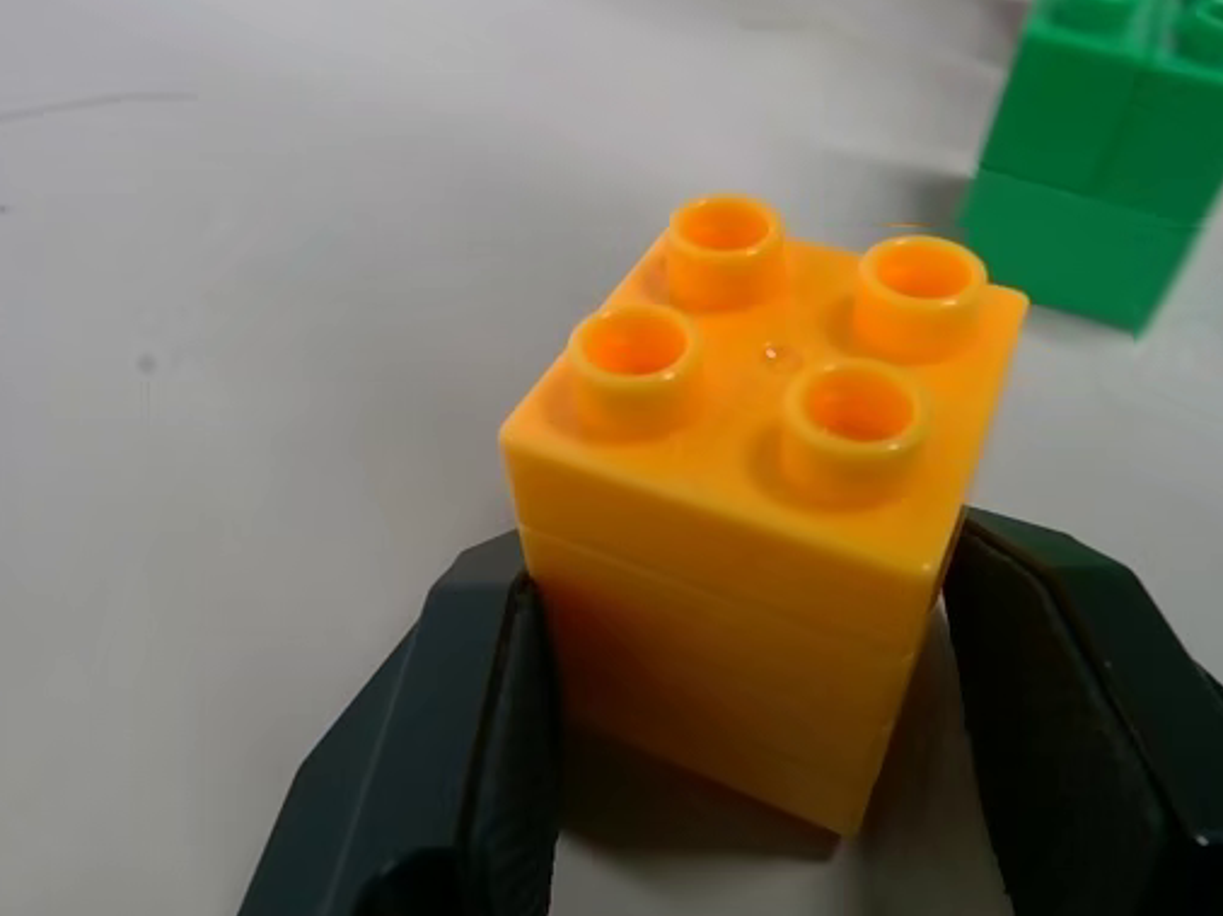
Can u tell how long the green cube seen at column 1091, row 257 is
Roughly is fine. 1 inch
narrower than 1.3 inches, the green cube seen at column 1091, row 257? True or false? true
